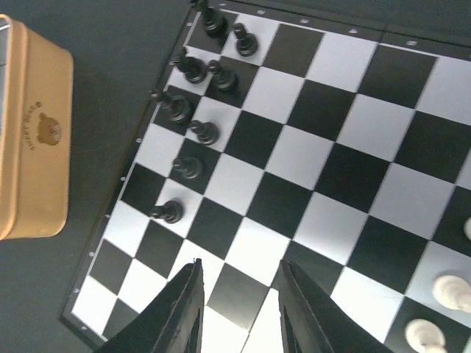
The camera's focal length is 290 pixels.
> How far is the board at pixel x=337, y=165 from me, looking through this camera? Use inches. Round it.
7 in
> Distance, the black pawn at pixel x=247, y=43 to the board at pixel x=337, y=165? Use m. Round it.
0.10 m
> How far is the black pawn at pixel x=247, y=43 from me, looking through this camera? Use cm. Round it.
19 cm
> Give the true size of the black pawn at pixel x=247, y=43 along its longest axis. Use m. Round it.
0.02 m
